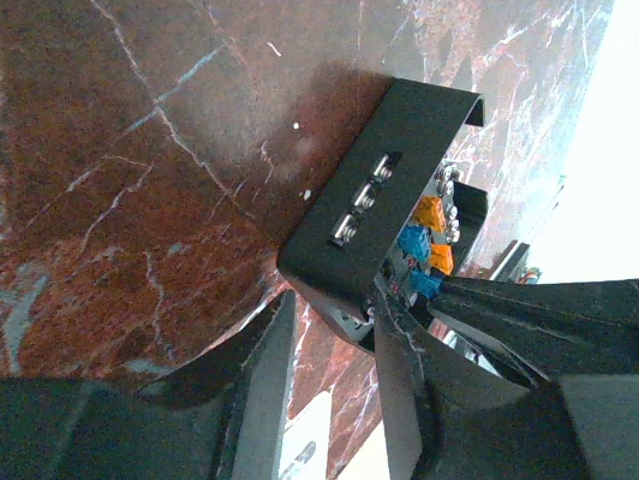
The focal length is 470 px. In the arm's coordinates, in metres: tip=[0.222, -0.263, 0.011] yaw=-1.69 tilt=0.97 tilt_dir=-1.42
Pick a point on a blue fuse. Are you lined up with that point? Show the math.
Blue fuse: pixel (413, 238)
Where the gripper would land if lowered straight down: (316, 297)
Error right in the image ~ 0.036 m
Error up in the image ~ 0.006 m
Image right, in the arm's axes = (cos(yaw), sin(yaw)) = (cos(-1.69), sin(-1.69)) = (-0.119, -0.993)
Image up, in the arm's axes = (-sin(yaw), cos(yaw)) = (0.993, -0.119)
Move = error right * image right + error up * image up = 0.036 * (-0.119, -0.993) + 0.006 * (0.993, -0.119) = (0.002, -0.036) m
Target = tip + move = (0.222, -0.263) + (0.002, -0.036) = (0.224, -0.299) m
Length of the move = sqrt(0.002**2 + (-0.036)**2) = 0.036 m
Lined up (within 0.02 m)? 0.036 >= 0.02, so no
